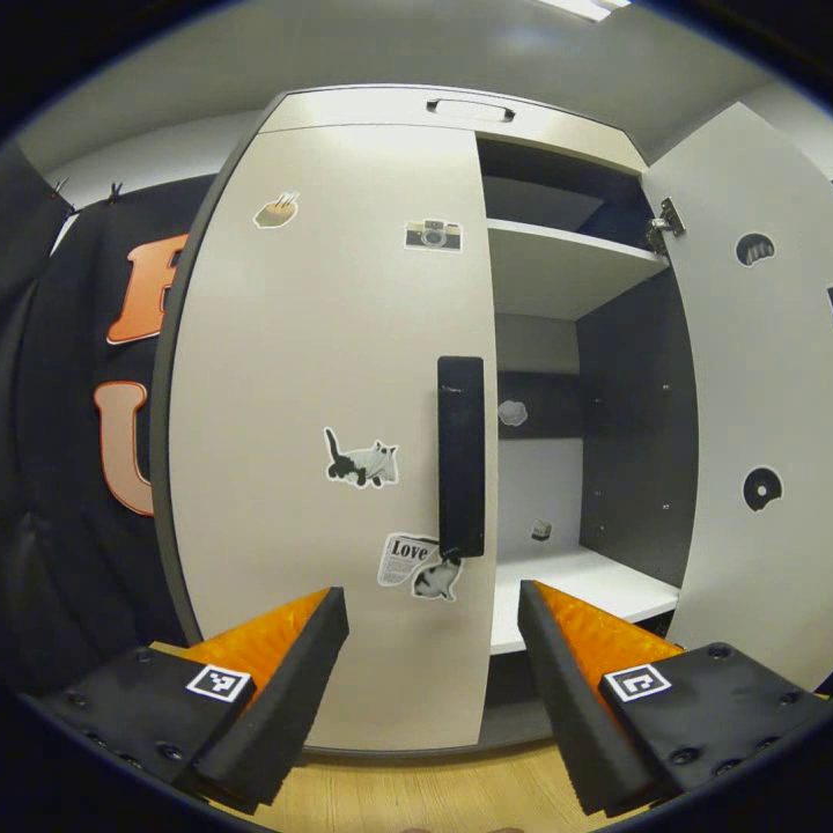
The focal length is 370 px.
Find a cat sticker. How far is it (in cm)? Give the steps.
Pixel: (362, 466)
Edge pixels: (329, 454), (396, 471)
Span in pixels = √((396 − 329)² + (471 − 454)²) = 69 px
Real span ≈ 4.9 cm
Distance from the camera = focal length × real span ÷ span in pixels = 370 × 4.9 ÷ 69 = 26.3 cm
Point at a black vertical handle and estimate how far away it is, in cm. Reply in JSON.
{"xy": [459, 368], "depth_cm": 23.0}
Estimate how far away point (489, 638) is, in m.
0.261
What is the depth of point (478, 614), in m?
0.260
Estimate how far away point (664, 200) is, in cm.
30.1
